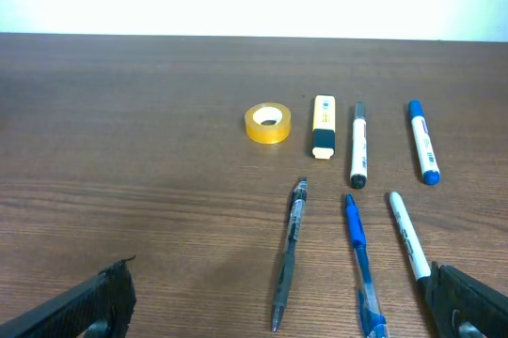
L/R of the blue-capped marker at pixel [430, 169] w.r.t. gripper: right
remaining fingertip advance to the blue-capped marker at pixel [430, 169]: 200 millimeters
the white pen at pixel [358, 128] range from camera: 343 millimeters
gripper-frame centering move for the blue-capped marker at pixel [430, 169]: right by 142 millimeters and down by 54 millimeters
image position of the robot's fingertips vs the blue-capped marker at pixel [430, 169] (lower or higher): lower
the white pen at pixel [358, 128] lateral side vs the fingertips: right
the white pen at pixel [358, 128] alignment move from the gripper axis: right by 82 millimeters and down by 31 millimeters
